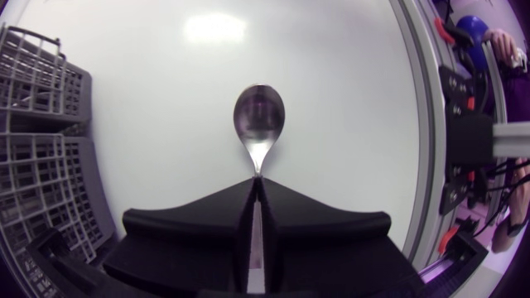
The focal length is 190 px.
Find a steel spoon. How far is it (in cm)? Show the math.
Location: (258, 117)
Edge pixels: (235, 128), (282, 128)
Apparent size = 282 - 235 = 47 px
Physical size ≈ 2.7 cm
Distance = focal length · physical size / apparent size = 190 · 2.7 / 47 = 10.9 cm
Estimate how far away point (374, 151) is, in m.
0.14
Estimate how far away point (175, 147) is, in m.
0.13
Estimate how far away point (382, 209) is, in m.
0.14
